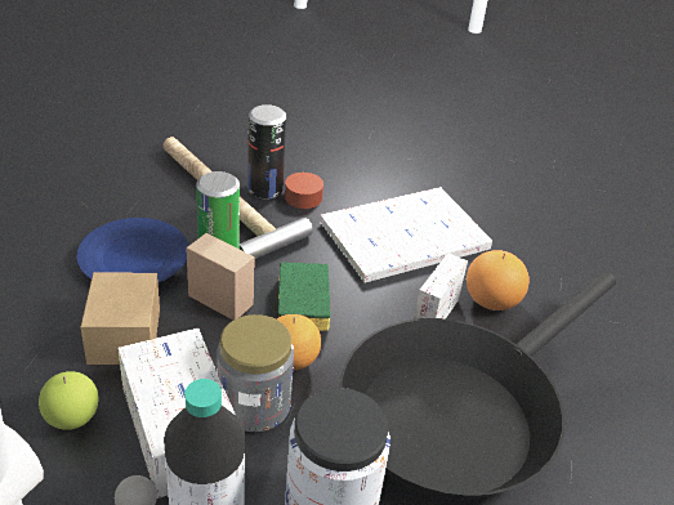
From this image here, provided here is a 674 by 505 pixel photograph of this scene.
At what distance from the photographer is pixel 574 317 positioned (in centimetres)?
97.1

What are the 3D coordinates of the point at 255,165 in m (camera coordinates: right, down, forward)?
(-0.117, -0.125, 1.153)

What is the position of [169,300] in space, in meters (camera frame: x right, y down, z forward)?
(-0.211, 0.061, 1.011)

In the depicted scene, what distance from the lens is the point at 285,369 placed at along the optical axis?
82.4 centimetres

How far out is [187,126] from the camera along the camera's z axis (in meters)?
1.33

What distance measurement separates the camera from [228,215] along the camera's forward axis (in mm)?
994

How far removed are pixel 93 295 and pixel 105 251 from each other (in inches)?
6.24

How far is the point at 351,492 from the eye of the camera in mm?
700

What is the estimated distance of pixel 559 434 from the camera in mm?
845

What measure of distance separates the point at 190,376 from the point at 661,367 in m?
0.57

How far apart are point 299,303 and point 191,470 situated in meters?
0.35

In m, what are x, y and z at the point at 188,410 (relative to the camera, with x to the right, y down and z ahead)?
(-0.121, 0.129, 0.658)

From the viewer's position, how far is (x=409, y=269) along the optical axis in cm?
109.2

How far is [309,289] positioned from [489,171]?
1.430 ft

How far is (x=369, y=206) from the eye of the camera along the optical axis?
117.4 cm

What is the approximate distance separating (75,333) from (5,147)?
0.44m

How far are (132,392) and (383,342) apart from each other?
29.4 centimetres

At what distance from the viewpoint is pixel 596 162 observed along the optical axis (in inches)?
52.86
